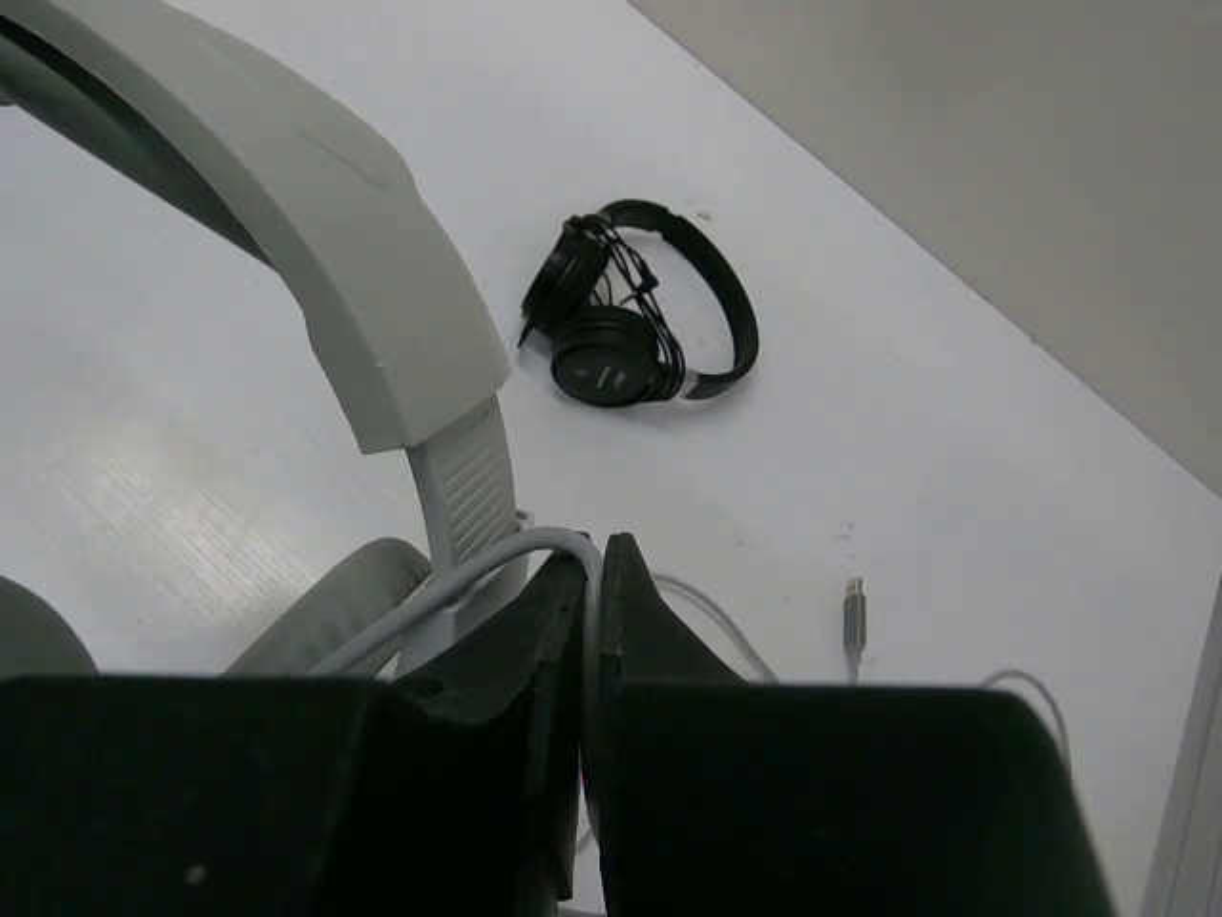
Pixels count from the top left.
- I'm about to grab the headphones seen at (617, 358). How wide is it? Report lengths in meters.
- 0.141 m wide.
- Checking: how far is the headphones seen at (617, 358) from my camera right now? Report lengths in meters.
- About 0.458 m.
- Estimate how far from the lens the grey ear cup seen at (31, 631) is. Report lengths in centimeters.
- 18.8 cm or so.
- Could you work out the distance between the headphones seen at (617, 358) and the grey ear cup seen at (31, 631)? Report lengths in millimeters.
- Looks like 323 mm.
